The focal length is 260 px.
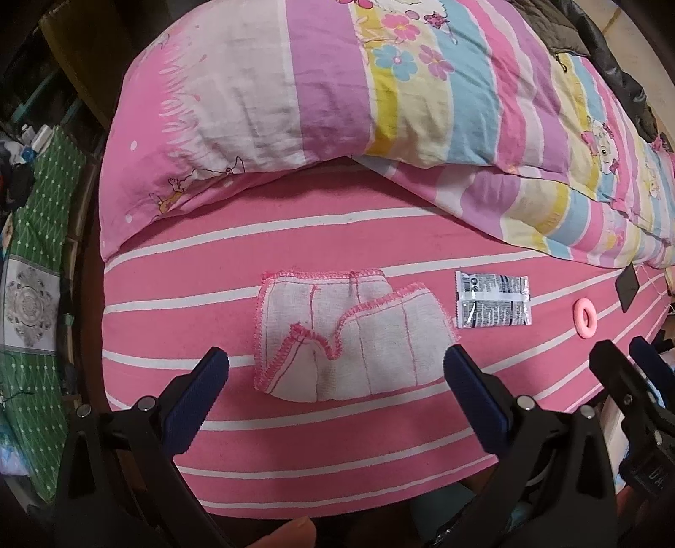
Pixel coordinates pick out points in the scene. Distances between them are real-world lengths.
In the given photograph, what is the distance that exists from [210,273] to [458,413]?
31.0 cm

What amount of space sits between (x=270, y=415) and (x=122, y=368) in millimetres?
197

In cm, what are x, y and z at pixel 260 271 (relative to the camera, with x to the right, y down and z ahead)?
(-7.6, -0.1, 25.7)

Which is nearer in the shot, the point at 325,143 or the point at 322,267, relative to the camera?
the point at 325,143

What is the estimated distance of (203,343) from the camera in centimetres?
23.3

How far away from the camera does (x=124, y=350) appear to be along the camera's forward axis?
0.225 meters

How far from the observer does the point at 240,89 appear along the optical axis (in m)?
0.168

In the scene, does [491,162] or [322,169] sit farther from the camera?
[322,169]

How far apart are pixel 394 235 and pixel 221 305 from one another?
7.82 inches

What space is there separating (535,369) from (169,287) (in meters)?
0.458

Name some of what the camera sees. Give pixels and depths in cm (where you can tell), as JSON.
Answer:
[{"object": "pink ring", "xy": [585, 316]}, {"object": "silvery plastic wrapper", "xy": [492, 299], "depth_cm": 26.8}]

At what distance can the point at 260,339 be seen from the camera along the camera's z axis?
233 millimetres

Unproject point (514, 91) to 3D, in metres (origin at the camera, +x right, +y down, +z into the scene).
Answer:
(0.213, -0.216, 0.194)

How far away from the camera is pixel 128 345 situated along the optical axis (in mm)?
227

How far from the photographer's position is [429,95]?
6.77 inches

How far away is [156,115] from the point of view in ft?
0.548

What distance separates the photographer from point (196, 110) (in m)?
0.173

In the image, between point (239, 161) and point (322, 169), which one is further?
point (322, 169)
